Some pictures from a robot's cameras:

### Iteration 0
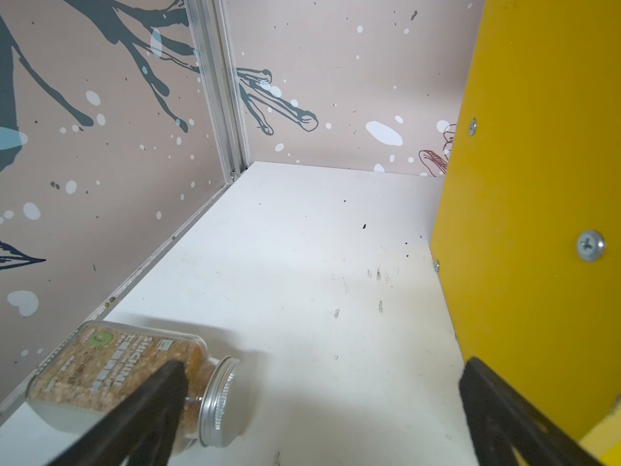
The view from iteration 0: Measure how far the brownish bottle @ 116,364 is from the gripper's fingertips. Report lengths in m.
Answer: 0.141

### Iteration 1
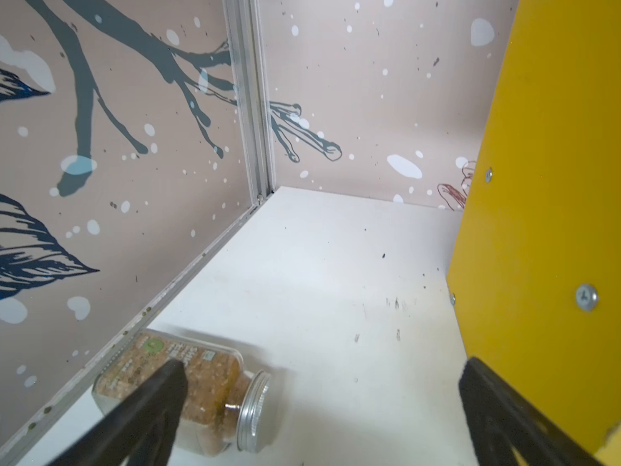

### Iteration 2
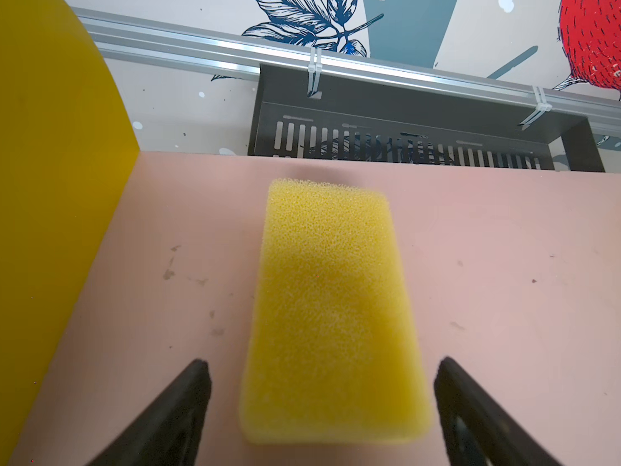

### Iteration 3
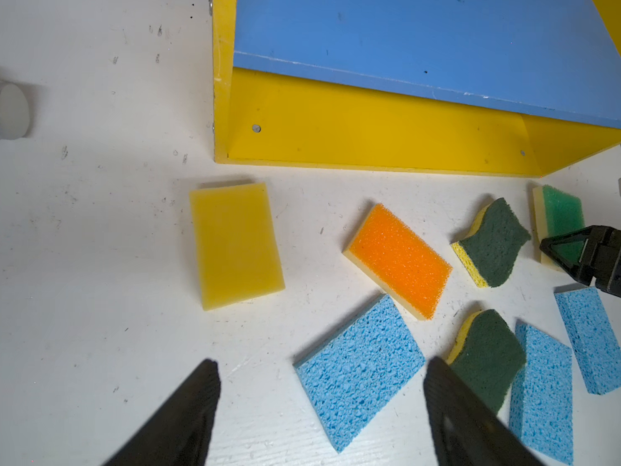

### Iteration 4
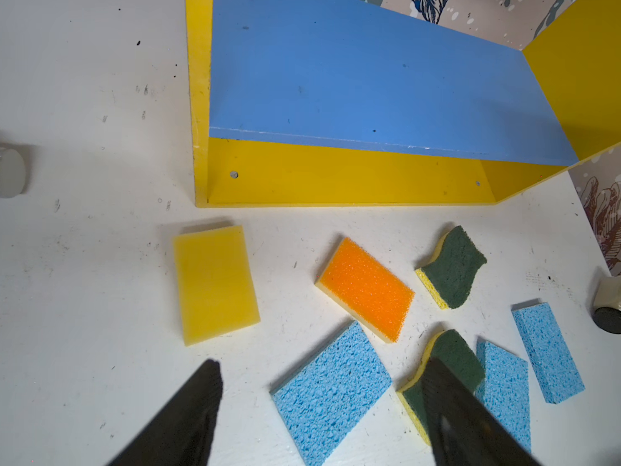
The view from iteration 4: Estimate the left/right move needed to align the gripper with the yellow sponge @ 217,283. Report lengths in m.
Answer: left: 0.100
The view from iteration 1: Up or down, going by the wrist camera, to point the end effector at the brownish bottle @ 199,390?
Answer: down
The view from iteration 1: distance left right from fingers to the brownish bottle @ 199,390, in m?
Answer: left: 0.076
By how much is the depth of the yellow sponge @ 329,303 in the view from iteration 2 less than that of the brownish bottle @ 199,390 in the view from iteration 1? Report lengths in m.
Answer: 0.061
